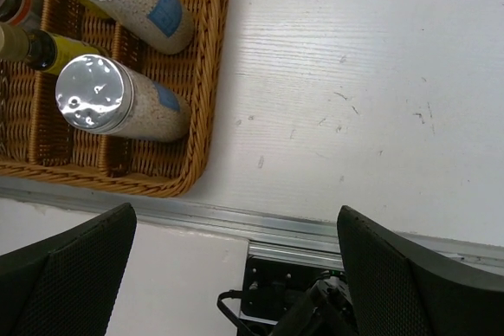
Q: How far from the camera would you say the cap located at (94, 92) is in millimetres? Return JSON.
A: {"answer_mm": 244}
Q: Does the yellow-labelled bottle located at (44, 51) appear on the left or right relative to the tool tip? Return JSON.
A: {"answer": "left"}
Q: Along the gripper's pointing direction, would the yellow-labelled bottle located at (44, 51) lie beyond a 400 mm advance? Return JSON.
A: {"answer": false}
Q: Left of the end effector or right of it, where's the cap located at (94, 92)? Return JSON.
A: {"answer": "left"}
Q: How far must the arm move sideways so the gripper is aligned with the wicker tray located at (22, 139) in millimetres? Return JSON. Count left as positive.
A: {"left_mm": 284}
